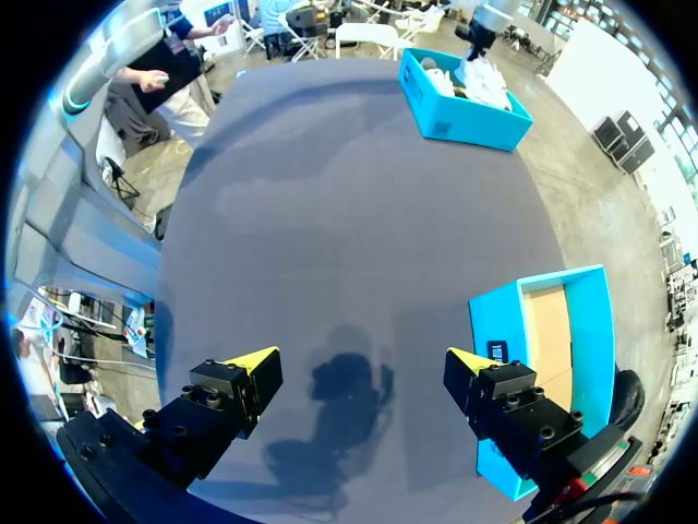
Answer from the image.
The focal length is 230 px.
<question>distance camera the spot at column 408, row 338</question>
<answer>It's 36.1 centimeters away.</answer>
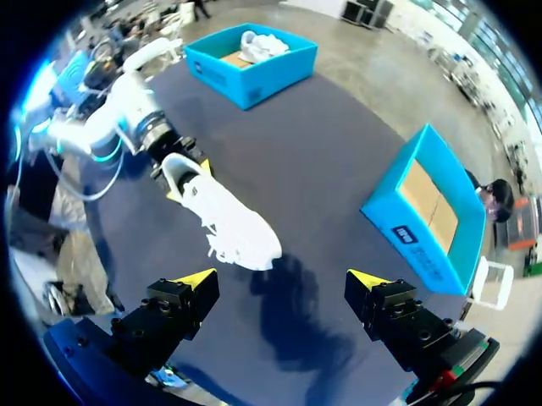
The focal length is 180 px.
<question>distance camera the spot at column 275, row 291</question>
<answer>It's 34.2 centimeters away.</answer>
